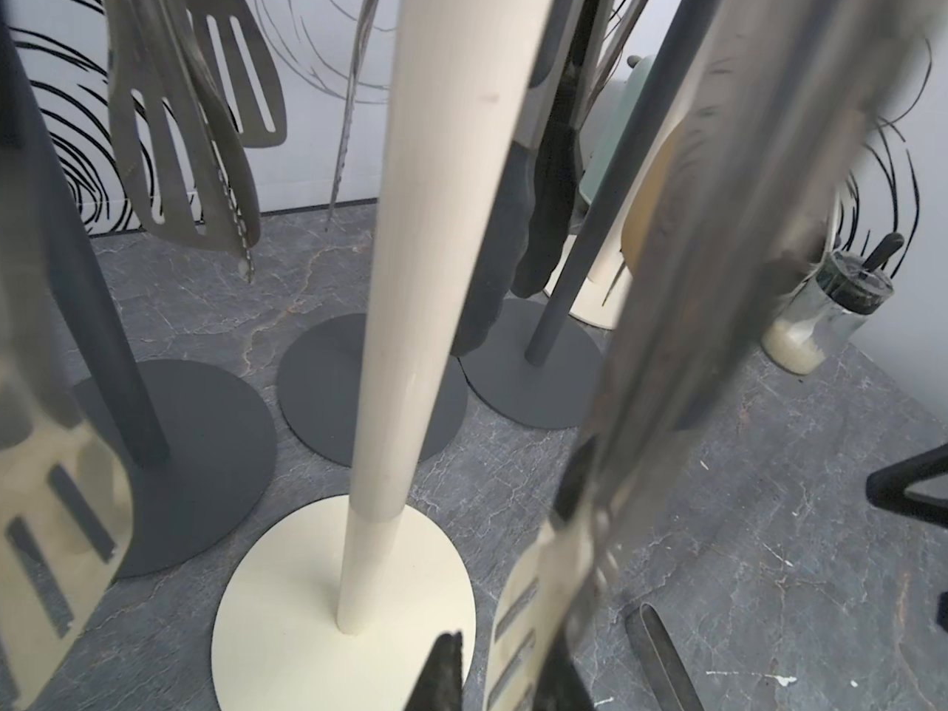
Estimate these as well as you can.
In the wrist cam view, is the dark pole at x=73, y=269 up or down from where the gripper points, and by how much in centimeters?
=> up 3
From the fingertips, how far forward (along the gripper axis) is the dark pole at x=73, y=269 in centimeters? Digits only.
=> 13
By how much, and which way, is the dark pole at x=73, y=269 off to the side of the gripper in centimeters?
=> left 17
